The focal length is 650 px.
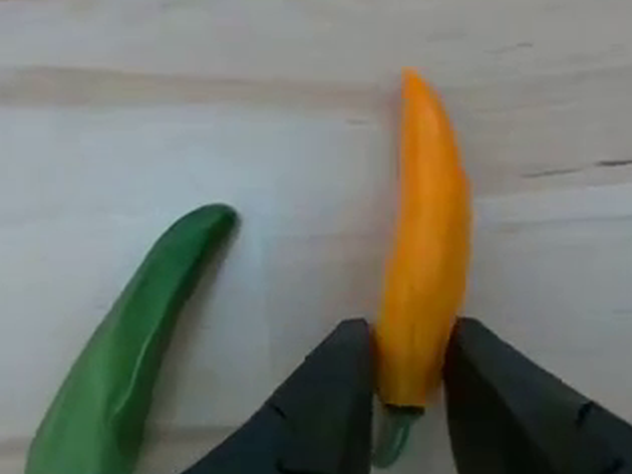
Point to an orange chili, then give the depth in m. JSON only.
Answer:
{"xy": [422, 235], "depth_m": 0.100}

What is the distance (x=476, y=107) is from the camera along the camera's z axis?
0.373ft

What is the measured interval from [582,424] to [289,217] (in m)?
0.061

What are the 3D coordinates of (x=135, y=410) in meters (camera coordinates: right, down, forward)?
(-0.028, 0.027, 0.103)

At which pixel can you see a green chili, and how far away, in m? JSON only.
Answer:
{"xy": [127, 350], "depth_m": 0.102}

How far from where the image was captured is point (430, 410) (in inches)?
4.27

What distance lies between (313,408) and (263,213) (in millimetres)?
49

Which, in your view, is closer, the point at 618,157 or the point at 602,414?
the point at 602,414

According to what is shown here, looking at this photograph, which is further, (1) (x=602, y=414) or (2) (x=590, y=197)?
(2) (x=590, y=197)

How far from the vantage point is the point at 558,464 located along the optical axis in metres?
0.060

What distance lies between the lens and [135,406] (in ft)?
0.339

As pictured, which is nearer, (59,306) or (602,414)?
(602,414)

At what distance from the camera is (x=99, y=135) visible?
0.387 feet

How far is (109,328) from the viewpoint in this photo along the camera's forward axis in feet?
0.339

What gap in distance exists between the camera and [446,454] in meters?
0.108

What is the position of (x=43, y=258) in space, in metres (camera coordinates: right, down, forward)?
(-0.048, 0.004, 0.117)

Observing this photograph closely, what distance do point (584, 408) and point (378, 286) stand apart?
0.151 ft

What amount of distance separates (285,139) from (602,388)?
69mm

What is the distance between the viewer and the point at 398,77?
11.5cm
